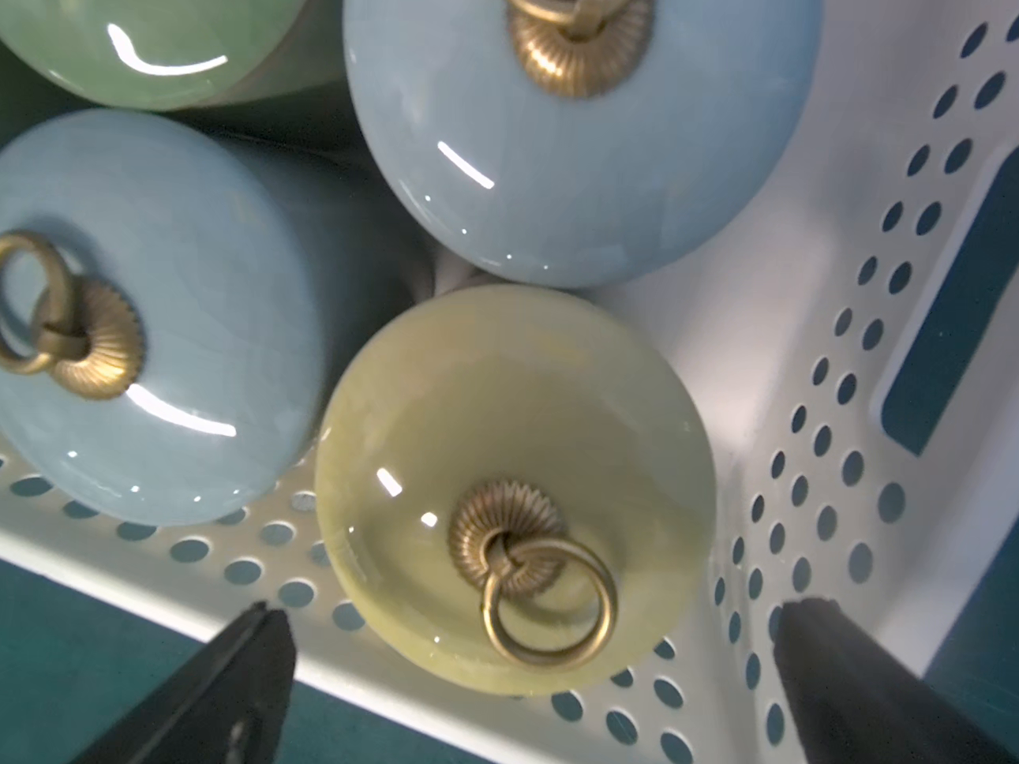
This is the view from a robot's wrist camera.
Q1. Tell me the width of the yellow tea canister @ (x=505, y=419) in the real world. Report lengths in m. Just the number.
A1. 0.076

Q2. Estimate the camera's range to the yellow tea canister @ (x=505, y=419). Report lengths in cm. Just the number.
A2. 9.6

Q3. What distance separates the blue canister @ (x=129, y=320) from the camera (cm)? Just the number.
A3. 9.4

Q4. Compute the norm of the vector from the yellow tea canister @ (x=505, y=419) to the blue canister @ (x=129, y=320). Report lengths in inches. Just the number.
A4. 2.7

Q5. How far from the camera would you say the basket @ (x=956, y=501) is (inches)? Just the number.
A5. 4.4

